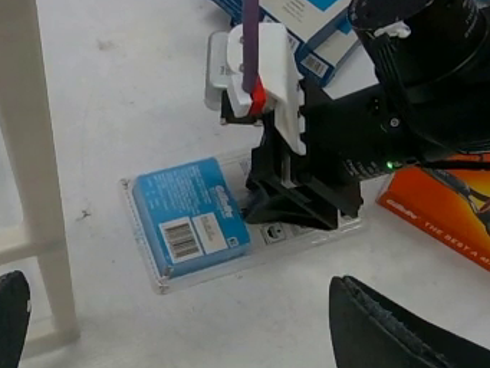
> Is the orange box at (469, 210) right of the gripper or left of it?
Right
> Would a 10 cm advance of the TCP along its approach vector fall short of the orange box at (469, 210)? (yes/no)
Yes
